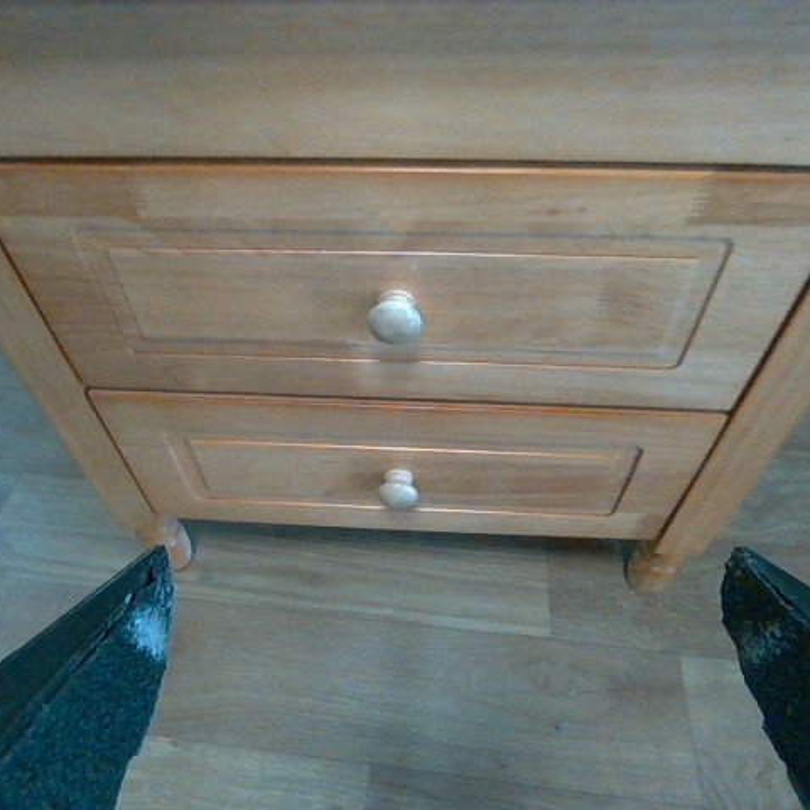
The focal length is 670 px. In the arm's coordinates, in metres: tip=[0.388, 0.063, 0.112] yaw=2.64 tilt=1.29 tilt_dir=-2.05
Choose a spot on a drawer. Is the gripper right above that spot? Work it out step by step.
Drawer: pixel (397, 284)
Going straight down, the gripper lands: below the image
Error right in the image ~ -0.008 m
Error up in the image ~ 0.211 m
Image right, in the arm's axes = (cos(yaw), sin(yaw)) = (cos(2.64), sin(2.64)) = (-0.877, 0.481)
Image up, in the arm's axes = (-sin(yaw), cos(yaw)) = (-0.481, -0.877)
Move = error right * image right + error up * image up = -0.008 * (-0.877, 0.481) + 0.211 * (-0.481, -0.877) = (-0.094, -0.189) m
New position = tip + move = (0.388, 0.063) + (-0.094, -0.189) = (0.294, -0.126) m
Length of the move = sqrt((-0.094)**2 + (-0.189)**2) = 0.211 m
Lined up (within 0.02 m)? 0.211 >= 0.02, so no
